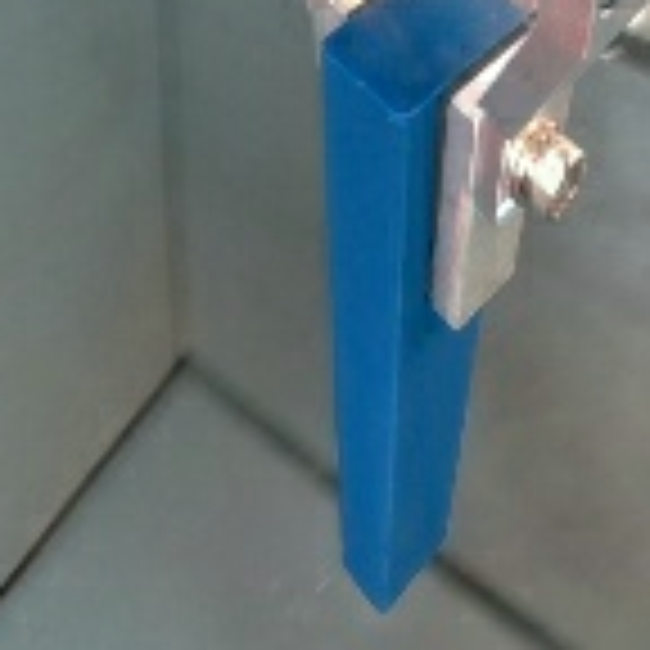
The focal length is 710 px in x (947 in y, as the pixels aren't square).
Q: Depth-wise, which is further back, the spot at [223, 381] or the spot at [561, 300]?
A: the spot at [223, 381]
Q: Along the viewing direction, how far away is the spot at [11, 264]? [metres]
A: 0.371 metres
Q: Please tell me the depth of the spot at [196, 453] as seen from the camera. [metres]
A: 0.404 metres
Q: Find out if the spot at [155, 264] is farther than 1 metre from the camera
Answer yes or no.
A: no
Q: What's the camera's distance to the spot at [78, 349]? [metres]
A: 0.393 metres
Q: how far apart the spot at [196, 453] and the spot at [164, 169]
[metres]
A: 0.128 metres
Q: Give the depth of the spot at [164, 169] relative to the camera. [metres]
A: 0.428 metres
